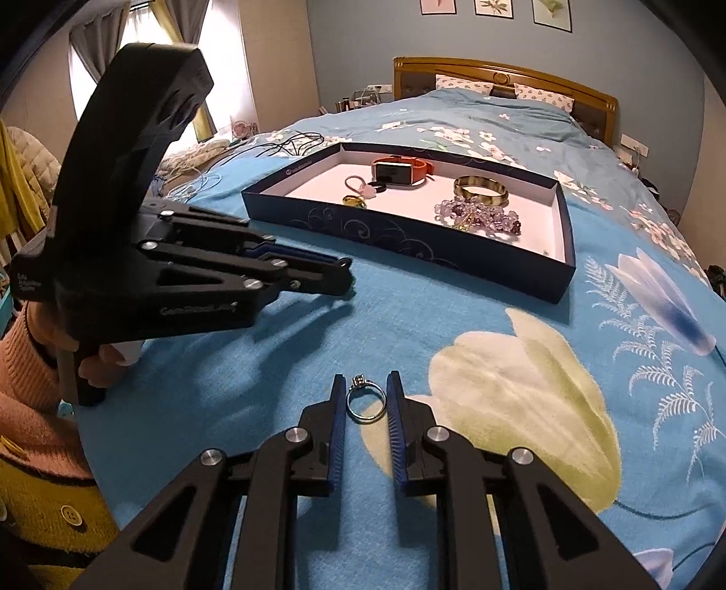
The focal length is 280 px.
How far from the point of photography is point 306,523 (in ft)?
0.292

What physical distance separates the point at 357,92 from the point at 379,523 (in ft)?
9.520

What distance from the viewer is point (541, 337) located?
0.455ft

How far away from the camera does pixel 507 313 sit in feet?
0.504

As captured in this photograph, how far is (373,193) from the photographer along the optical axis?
0.267 metres

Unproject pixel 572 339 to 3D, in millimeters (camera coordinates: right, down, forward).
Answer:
(127, 15, 135)

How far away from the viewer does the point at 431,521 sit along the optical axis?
0.282 ft

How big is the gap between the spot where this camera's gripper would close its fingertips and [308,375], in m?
0.032

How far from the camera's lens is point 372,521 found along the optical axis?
3.50 inches

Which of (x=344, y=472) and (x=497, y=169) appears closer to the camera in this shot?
(x=344, y=472)

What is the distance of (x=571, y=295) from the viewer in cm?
16.0

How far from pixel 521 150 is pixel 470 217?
0.783 meters

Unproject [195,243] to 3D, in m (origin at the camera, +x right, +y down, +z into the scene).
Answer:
(-0.092, -0.038, 0.129)

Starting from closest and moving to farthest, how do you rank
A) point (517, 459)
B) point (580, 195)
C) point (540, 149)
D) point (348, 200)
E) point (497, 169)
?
point (517, 459) → point (348, 200) → point (497, 169) → point (580, 195) → point (540, 149)

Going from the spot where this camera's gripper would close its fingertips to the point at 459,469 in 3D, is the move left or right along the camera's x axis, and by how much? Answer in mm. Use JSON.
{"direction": "right", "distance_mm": 24}

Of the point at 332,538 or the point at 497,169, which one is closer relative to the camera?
the point at 332,538

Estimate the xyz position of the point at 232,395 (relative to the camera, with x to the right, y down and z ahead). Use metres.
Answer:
(-0.070, 0.043, 0.133)

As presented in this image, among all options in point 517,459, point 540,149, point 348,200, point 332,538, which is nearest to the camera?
point 517,459

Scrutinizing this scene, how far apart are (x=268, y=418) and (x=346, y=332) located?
6.3cm

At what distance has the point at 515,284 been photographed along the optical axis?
0.165 meters

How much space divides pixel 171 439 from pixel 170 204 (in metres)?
0.136

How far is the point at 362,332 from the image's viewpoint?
0.155 m

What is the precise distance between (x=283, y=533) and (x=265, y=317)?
5.50 inches

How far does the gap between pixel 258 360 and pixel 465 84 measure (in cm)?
220.2

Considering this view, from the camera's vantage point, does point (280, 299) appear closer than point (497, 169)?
Yes

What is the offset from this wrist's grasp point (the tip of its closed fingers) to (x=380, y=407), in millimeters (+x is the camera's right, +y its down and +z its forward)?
(6, 7, -5)

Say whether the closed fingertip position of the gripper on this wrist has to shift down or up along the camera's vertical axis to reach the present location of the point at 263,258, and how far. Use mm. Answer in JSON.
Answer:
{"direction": "up", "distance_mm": 64}
